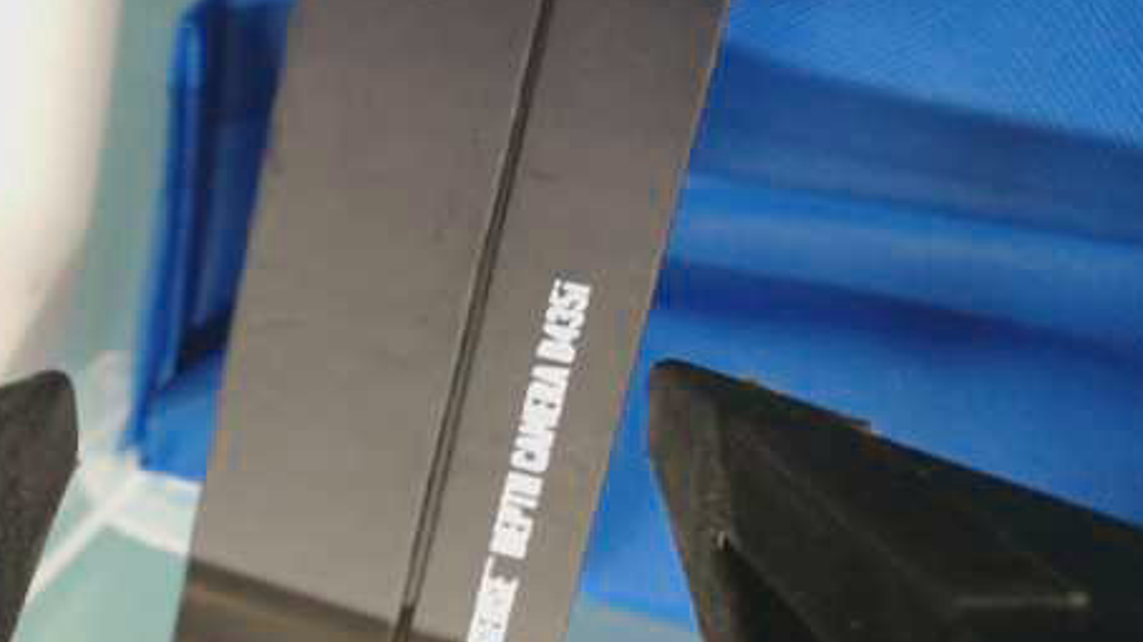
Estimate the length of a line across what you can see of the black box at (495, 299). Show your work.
Actual span ≈ 5.0 cm
Opposite edges: (254, 237), (639, 336)
Apparent span = √((639 - 254)² + (336 - 237)²) = 398 px
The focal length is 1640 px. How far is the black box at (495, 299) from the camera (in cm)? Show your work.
Depth = focal length × actual span / apparent span = 1640 × 5.0 / 398 = 20.6 cm
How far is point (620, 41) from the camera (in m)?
0.192
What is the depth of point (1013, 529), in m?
0.107
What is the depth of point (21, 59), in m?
0.218
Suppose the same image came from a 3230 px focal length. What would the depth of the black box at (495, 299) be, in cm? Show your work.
Depth = focal length × actual span / apparent span = 3230 × 5.0 / 398 = 40.6 cm
